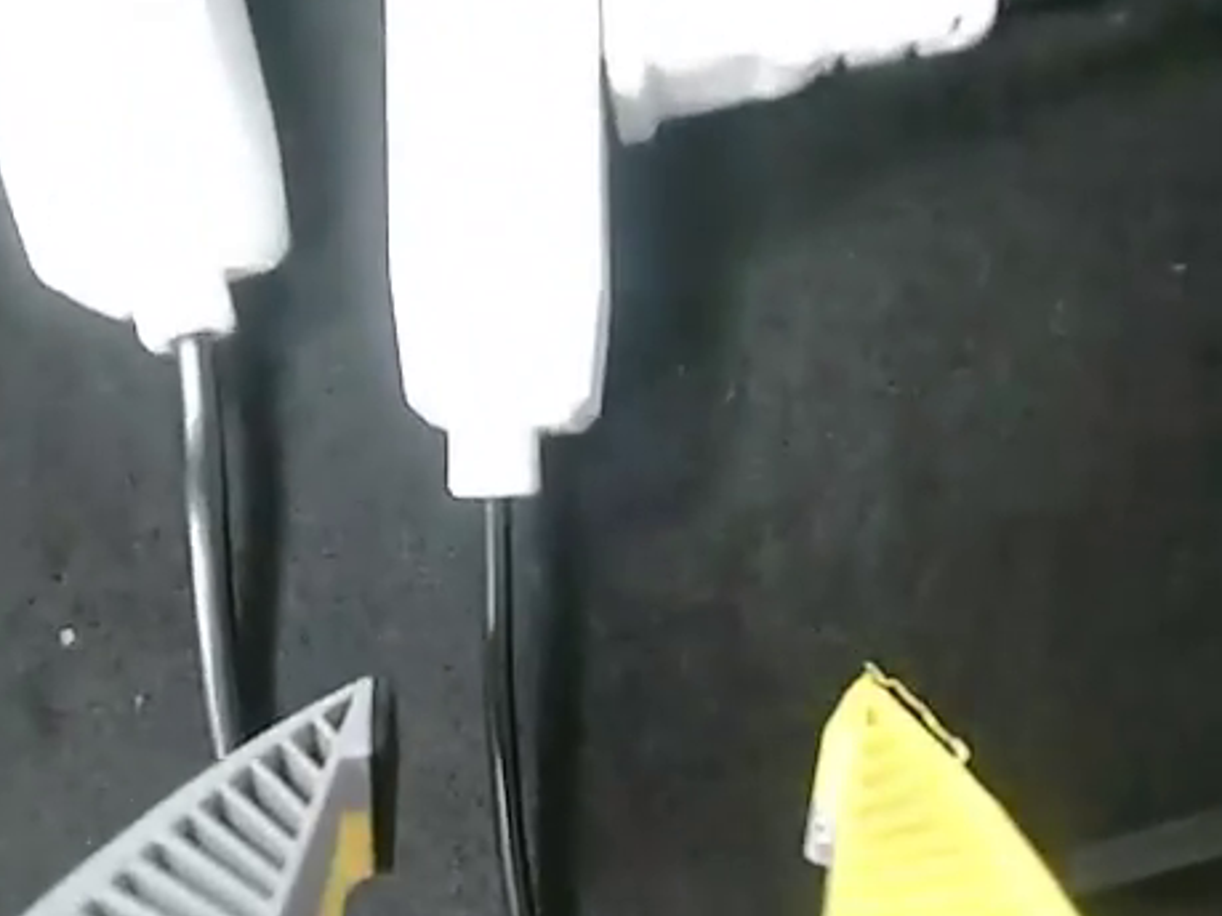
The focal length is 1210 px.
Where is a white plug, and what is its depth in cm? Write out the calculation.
Location: (792, 19)
Edges: (603, 39), (978, 39)
Size in pixels = 978 - 603 = 375 px
True size ~ 3.7 cm
Distance = focal length * true size / size in pixels = 1210 * 3.7 / 375 = 11.9 cm
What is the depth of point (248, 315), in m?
0.152
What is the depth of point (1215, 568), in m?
0.123
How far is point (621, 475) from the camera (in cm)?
13.9
